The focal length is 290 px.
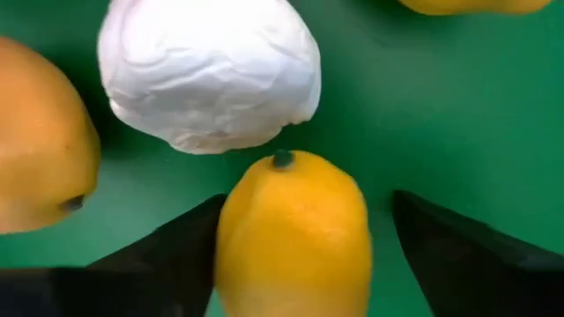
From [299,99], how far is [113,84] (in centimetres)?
4.0

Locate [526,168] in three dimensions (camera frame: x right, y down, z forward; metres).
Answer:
(0.086, 0.004, 0.099)

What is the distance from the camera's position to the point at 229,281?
7.4 centimetres

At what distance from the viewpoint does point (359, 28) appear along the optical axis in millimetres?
93

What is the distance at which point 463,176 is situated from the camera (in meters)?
0.103

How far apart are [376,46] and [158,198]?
10.1 centimetres

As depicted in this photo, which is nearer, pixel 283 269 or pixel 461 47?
pixel 283 269

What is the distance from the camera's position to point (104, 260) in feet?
0.200

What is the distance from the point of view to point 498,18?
0.088 meters

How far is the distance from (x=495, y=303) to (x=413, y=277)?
5.8 centimetres

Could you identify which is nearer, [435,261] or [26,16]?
[435,261]

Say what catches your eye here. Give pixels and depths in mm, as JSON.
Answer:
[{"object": "yellow lemon", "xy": [293, 233], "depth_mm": 68}, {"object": "white garlic bulb", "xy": [210, 72], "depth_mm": 57}]

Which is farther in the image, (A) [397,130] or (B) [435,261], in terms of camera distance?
(A) [397,130]

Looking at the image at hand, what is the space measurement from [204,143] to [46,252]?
0.116m

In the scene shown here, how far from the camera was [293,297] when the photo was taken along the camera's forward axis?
0.068 metres

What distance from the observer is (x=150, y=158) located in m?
0.114

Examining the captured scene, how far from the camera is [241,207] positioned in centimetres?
7.5

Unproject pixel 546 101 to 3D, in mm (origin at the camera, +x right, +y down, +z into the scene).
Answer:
(87, -18, 93)
